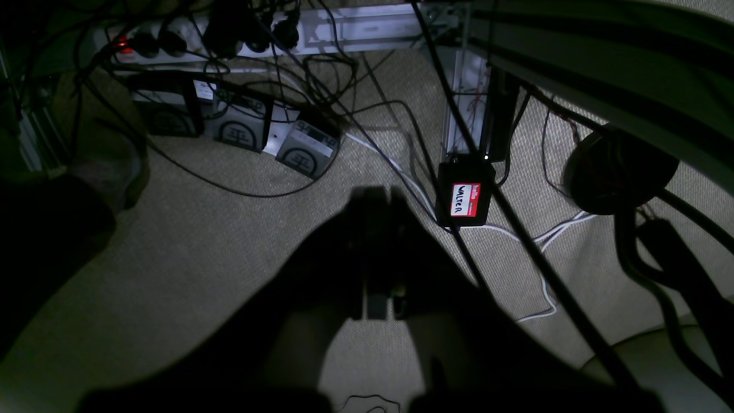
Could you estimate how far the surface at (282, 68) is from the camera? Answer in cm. 51.8 cm
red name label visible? Yes
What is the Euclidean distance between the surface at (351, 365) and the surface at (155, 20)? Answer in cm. 93.5 cm
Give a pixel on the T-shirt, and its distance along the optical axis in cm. Not in the image
